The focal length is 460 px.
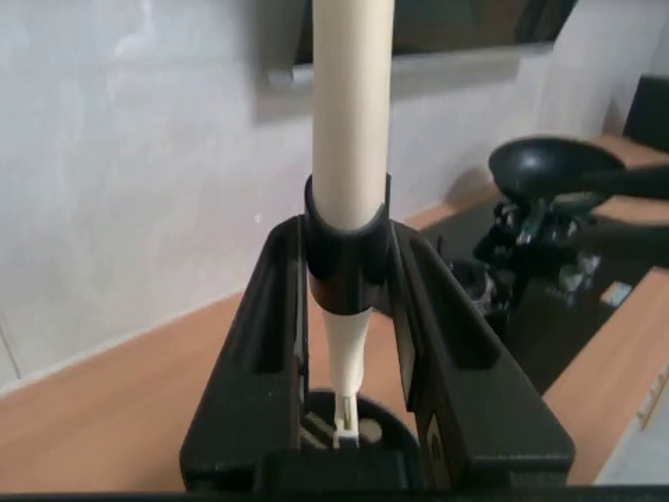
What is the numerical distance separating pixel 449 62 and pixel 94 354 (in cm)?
80.3

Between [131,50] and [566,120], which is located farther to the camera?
[566,120]

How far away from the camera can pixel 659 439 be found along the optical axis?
58.58 inches

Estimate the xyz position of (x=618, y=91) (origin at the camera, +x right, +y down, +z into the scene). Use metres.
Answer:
(1.070, -0.603, 1.760)

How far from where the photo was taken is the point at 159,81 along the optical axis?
24.37 inches

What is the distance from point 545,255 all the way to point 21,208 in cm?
91.2

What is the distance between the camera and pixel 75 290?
0.64 metres

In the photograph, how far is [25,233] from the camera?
566 millimetres

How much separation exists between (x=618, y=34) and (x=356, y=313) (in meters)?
1.86

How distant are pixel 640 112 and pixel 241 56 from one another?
1628mm

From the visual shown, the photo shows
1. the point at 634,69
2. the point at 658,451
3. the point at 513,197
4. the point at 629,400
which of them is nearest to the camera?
the point at 629,400

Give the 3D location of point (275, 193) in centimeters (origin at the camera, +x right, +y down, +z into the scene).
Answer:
(-11.1, -10.8, 84.0)

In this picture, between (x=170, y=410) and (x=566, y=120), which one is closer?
(x=170, y=410)

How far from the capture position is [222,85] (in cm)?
68.7

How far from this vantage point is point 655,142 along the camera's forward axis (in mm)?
1643

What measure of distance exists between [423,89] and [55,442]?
3.021 feet

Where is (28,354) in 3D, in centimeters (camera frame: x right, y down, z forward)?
(-44.0, 14.9, 62.6)

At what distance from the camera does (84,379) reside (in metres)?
0.61

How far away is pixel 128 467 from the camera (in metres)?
0.50

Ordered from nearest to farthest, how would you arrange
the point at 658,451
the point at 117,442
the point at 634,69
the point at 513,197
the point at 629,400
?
the point at 117,442, the point at 629,400, the point at 513,197, the point at 658,451, the point at 634,69

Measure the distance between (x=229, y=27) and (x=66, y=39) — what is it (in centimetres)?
22.9

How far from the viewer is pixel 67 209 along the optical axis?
0.59 meters

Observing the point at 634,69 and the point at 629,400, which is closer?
the point at 629,400
